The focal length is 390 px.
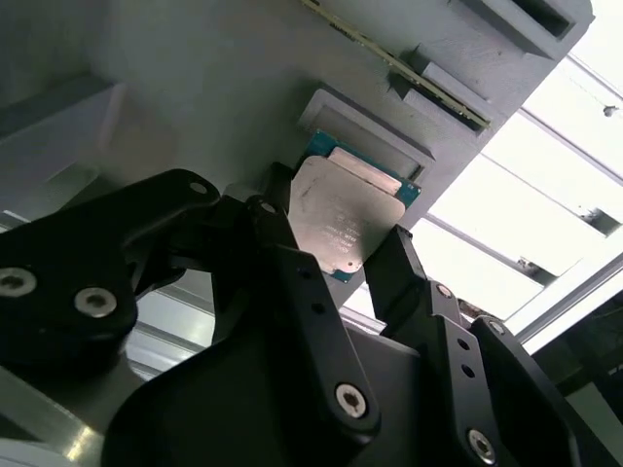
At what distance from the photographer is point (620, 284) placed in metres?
0.209

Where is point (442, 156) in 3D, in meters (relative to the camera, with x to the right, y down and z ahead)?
(0.057, -0.032, 0.167)

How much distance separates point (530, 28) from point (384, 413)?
0.122 metres

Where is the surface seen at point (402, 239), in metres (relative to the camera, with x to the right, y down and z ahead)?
(0.035, 0.003, 0.146)

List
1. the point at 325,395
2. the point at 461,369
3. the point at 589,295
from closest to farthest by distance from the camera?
1. the point at 325,395
2. the point at 461,369
3. the point at 589,295

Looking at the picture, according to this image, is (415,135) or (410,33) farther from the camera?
(415,135)

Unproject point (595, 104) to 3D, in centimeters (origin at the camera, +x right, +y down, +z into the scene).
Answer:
(12.1, -5.3, 16.1)

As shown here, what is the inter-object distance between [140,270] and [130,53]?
10.1cm

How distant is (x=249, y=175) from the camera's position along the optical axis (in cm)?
17.7

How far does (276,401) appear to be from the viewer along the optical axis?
6.7 centimetres

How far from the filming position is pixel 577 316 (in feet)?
0.733

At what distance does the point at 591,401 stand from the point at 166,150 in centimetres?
180.3

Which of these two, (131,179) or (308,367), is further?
(131,179)

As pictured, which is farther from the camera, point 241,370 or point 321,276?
point 321,276

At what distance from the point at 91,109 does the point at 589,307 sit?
270 mm

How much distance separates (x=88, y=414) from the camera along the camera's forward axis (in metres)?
0.056

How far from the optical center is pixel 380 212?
0.146 metres

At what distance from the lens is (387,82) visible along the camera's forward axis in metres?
0.152

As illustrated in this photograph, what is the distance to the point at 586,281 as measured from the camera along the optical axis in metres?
0.210

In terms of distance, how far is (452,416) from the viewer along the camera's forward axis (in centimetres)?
7.0

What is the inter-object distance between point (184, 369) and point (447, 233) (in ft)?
0.533

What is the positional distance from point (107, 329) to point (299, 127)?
12.2cm

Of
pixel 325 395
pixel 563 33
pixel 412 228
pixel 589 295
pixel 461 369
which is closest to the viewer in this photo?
pixel 325 395
